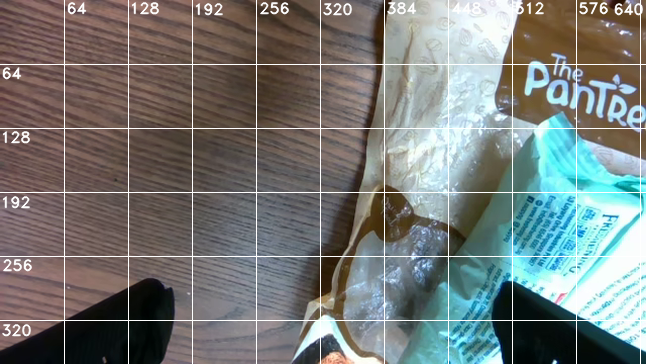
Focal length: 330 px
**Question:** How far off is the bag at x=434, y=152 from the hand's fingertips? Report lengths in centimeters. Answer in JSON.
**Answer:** {"estimate_cm": 6.6}

